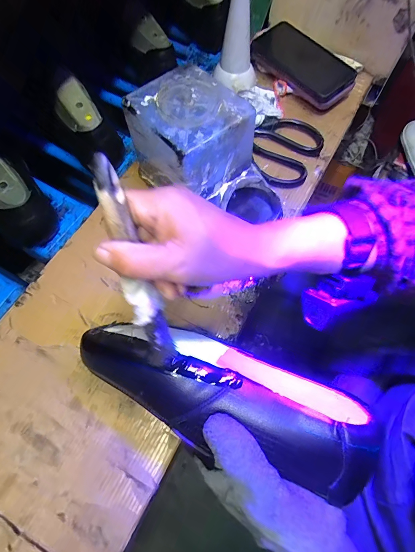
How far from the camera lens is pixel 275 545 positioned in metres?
0.215

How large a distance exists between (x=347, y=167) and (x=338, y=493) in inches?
34.86

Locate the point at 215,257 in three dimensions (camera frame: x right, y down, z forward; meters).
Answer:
(0.005, -0.012, 0.198)

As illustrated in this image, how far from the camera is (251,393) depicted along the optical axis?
233 millimetres

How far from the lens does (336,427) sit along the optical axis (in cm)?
21.2

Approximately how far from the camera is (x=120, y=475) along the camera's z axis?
0.934 feet

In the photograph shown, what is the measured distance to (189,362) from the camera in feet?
0.794

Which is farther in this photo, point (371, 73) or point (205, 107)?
point (371, 73)

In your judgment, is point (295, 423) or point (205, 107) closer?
point (295, 423)

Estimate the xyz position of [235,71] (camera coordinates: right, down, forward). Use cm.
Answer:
(4.1, -29.7, 43.6)

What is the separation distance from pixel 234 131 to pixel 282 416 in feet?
0.861

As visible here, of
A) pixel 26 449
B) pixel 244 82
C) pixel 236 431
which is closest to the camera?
pixel 236 431

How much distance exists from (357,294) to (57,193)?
0.420m

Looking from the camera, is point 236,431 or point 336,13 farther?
point 336,13

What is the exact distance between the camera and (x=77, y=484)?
285 mm

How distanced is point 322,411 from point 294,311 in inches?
11.40

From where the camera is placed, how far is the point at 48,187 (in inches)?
17.74

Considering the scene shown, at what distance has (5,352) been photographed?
0.331 metres

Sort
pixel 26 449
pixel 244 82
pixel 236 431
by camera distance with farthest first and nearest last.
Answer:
1. pixel 244 82
2. pixel 26 449
3. pixel 236 431

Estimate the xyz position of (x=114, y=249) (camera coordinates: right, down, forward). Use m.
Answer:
(-0.058, -0.016, 0.189)

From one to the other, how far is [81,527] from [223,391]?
187mm

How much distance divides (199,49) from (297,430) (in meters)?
0.633

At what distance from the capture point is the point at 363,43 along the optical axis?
460mm
